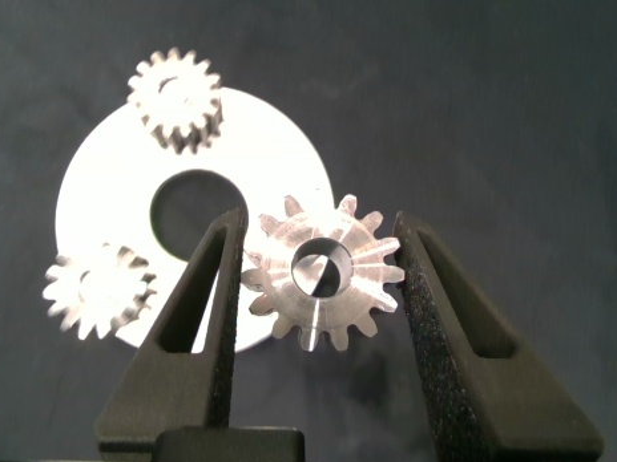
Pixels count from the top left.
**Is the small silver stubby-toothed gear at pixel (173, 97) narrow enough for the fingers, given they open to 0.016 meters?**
Nope.

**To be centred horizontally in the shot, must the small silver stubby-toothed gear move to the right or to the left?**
Right.

